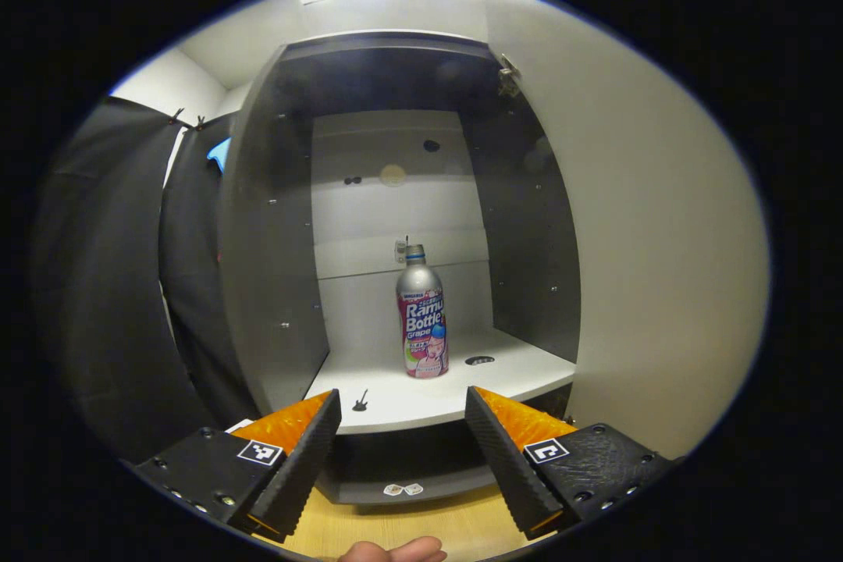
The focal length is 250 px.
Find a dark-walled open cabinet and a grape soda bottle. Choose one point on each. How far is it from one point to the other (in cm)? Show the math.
Dark-walled open cabinet: at (270, 273), depth ≈ 23.8 cm
Grape soda bottle: at (422, 317), depth ≈ 30.2 cm
Gap across the image ≈ 17.5 cm
Depth gap = 30.2 - 23.8 = 6.4 cm
Total distance = sqrt(gap across the image^2 + depth gap^2) = sqrt(17.5^2 + 6.4^2) = 18.6 cm
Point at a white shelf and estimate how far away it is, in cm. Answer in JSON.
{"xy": [394, 402], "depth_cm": 24.6}
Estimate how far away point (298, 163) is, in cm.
35.0
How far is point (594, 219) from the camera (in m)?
0.191
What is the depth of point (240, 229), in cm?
17.5
